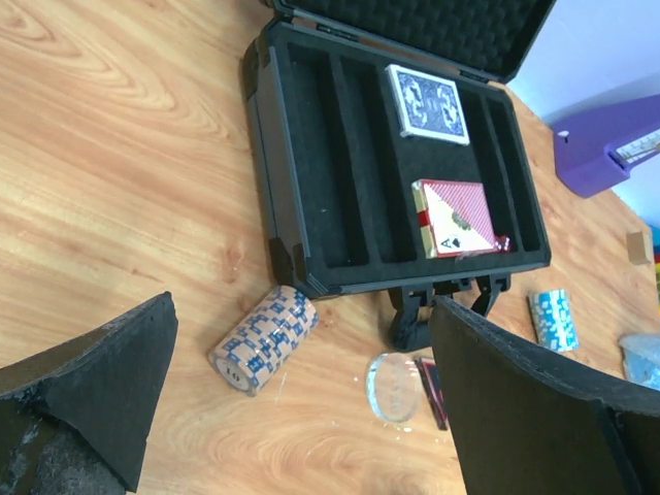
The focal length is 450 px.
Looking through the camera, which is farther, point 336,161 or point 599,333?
point 599,333

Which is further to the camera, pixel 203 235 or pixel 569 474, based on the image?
pixel 203 235

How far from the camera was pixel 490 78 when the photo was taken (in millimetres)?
501

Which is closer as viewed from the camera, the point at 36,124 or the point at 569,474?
the point at 569,474

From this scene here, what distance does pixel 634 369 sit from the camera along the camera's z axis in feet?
2.21

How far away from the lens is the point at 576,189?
69.5 centimetres

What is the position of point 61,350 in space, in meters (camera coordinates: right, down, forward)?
(-0.058, 0.022, 0.092)

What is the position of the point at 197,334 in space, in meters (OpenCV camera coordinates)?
(-0.088, 0.058, 0.290)

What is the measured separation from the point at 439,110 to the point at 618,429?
391 mm

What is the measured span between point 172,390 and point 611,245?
28.93 inches

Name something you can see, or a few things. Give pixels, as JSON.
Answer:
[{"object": "clear disc", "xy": [394, 387]}]

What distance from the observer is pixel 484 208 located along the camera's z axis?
420 millimetres

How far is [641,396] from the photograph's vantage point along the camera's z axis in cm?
7.3

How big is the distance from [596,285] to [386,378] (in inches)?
18.31

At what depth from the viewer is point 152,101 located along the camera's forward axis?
30.8cm

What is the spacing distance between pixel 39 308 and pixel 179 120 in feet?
0.52

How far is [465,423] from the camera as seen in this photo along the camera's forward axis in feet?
0.39

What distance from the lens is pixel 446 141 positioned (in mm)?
418
